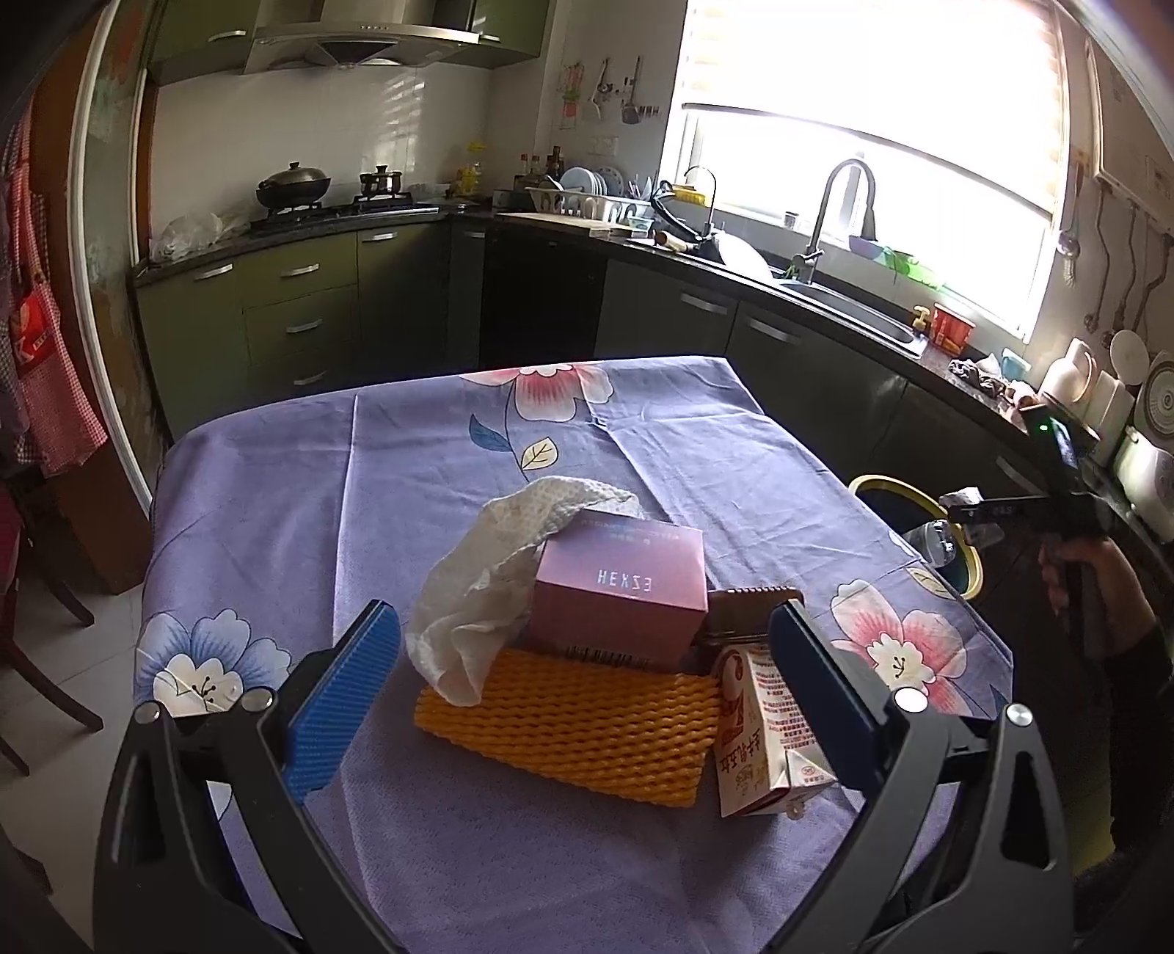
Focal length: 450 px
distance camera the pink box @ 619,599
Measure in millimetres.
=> 188 millimetres.
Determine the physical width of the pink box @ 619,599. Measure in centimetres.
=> 7.6 centimetres.
